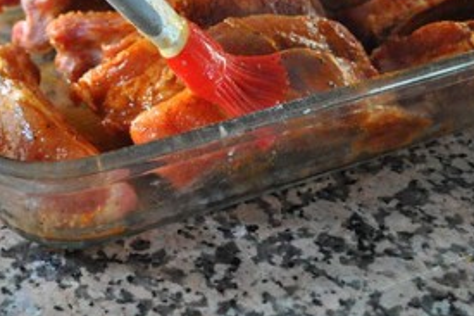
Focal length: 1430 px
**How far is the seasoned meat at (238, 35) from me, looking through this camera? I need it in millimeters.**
630 mm

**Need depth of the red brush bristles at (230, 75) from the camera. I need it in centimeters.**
58 cm

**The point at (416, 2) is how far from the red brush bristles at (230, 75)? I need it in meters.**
0.14 m

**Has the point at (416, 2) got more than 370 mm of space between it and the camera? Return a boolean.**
True

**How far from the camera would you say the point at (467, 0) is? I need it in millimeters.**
689 mm

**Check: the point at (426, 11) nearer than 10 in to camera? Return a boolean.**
False

